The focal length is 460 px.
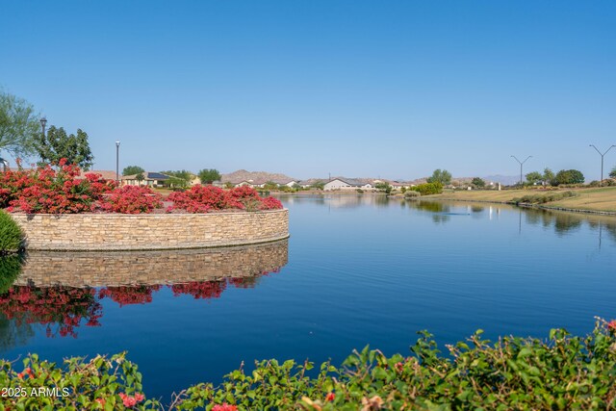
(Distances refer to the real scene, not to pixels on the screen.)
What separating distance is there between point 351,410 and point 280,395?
2.09m

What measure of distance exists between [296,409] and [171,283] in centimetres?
1348

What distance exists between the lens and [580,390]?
367 centimetres

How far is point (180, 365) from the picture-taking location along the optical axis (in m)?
9.36

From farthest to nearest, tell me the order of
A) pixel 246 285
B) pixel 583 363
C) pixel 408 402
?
pixel 246 285 → pixel 583 363 → pixel 408 402

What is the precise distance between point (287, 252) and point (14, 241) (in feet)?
44.8

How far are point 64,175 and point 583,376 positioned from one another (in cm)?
2713

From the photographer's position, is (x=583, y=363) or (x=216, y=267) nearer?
(x=583, y=363)

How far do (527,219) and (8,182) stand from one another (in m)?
46.5

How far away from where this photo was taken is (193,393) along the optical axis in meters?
5.10

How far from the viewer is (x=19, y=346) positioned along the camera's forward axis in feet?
33.7

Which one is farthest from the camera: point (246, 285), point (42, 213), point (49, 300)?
point (42, 213)

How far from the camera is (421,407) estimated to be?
11.0 feet

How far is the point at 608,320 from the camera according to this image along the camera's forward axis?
1259 cm

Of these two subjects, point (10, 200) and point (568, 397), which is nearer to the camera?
point (568, 397)

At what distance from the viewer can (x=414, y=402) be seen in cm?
358

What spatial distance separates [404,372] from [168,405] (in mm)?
4790

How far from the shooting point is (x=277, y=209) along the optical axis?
3147 centimetres

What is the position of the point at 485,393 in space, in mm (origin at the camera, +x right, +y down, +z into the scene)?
(1582, 1672, 4074)

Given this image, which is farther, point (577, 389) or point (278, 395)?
point (278, 395)

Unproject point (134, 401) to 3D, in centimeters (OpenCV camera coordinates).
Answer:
(-174, 197, 458)

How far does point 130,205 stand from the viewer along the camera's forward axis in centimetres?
2538

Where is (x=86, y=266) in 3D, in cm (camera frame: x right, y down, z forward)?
(-966, 264, 1992)
